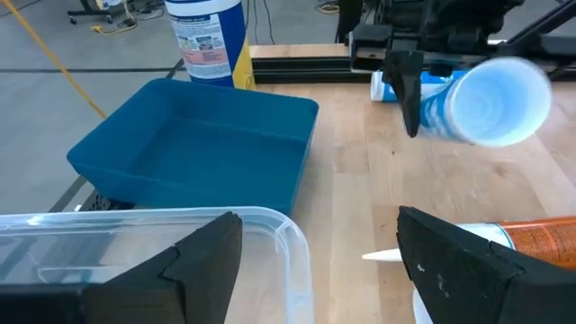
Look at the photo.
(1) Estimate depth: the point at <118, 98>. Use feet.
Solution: About 7.4 feet.
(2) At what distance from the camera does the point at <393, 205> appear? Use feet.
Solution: About 1.1 feet.
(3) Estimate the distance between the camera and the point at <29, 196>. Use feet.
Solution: About 5.2 feet.
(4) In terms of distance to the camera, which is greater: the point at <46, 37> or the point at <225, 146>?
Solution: The point at <46, 37>.
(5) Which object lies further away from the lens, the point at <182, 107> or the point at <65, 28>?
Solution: The point at <65, 28>.
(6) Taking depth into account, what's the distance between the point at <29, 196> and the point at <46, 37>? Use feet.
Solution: About 9.2 feet.
